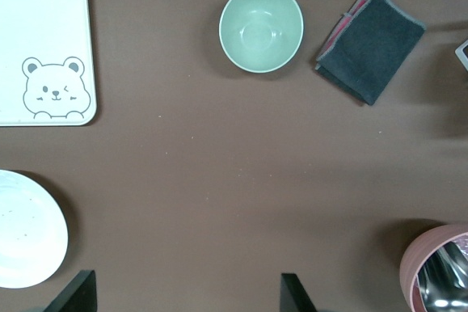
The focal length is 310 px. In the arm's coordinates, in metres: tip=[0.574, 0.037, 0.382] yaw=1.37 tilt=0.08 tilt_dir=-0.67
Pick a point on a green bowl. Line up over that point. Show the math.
Green bowl: at (260, 29)
Going straight down, the gripper lands at: (211, 158)
Error right in the picture ≈ 0.081 m
Error up in the picture ≈ 0.205 m
Picture right, in the arm's axes = (cos(yaw), sin(yaw)) = (cos(1.37), sin(1.37)) = (0.199, 0.980)
Picture up, in the arm's axes = (-sin(yaw), cos(yaw)) = (-0.980, 0.199)
Move = error right · picture right + error up · picture up = 0.081 · (0.199, 0.980) + 0.205 · (-0.980, 0.199) = (-0.185, 0.120) m
Target = tip + move = (0.574, 0.037) + (-0.185, 0.120) = (0.389, 0.157) m
Distance to move = √((-0.185)² + 0.120²) = 0.221 m
Lined up before moving (within 0.02 m)? 0.221 ≥ 0.02, so no
